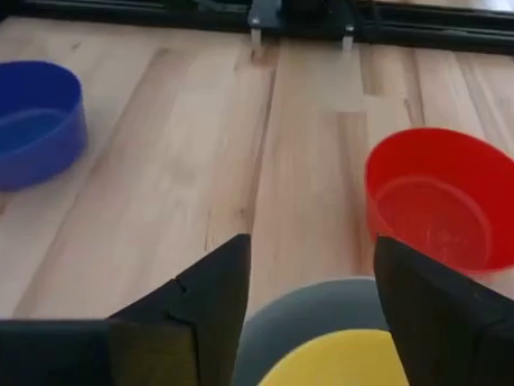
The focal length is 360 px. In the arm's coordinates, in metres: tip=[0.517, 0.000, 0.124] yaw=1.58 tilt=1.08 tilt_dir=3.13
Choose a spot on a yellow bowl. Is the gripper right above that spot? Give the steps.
Yellow bowl: pixel (349, 357)
Where the gripper would land: (301, 335)
Offset right in the image ≈ 0.023 m
Offset up in the image ≈ -0.007 m
Image right, in the arm's axes = (cos(yaw), sin(yaw)) = (cos(1.58), sin(1.58)) = (-0.009, 1.000)
Image up, in the arm's axes = (-sin(yaw), cos(yaw)) = (-1.000, -0.009)
Move = offset right * image right + offset up * image up = 0.023 * (-0.009, 1.000) + (-0.007) * (-1.000, -0.009) = (0.007, 0.023) m
Goal = tip + move = (0.517, 0.000) + (0.007, 0.023) = (0.524, 0.023) m
Length of the move = sqrt(0.007^2 + 0.023^2) = 0.024 m
Lined up (within 0.02 m)? 0.024 >= 0.02, so no
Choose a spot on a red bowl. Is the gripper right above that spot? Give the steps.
Red bowl: pixel (454, 200)
Where the gripper would land: (301, 335)
Offset right in the image ≈ 0.128 m
Offset up in the image ≈ 0.123 m
Image right, in the arm's axes = (cos(yaw), sin(yaw)) = (cos(1.58), sin(1.58)) = (-0.009, 1.000)
Image up, in the arm's axes = (-sin(yaw), cos(yaw)) = (-1.000, -0.009)
Move = offset right * image right + offset up * image up = 0.128 * (-0.009, 1.000) + 0.123 * (-1.000, -0.009) = (-0.124, 0.127) m
Goal = tip + move = (0.517, 0.000) + (-0.124, 0.127) = (0.393, 0.127) m
Length of the move = sqrt((-0.124)^2 + 0.127^2) = 0.177 m
Lined up (within 0.02 m)? 0.177 >= 0.02, so no
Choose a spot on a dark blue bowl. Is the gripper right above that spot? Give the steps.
Dark blue bowl: pixel (9, 128)
Where the gripper would land: (301, 335)
Offset right in the image ≈ -0.243 m
Offset up in the image ≈ 0.182 m
Image right, in the arm's axes = (cos(yaw), sin(yaw)) = (cos(1.58), sin(1.58)) = (-0.009, 1.000)
Image up, in the arm's axes = (-sin(yaw), cos(yaw)) = (-1.000, -0.009)
Move = offset right * image right + offset up * image up = -0.243 * (-0.009, 1.000) + 0.182 * (-1.000, -0.009) = (-0.180, -0.245) m
Goal = tip + move = (0.517, 0.000) + (-0.180, -0.245) = (0.337, -0.245) m
Length of the move = sqrt((-0.180)^2 + (-0.245)^2) = 0.304 m
Lined up (within 0.02 m)? 0.304 >= 0.02, so no
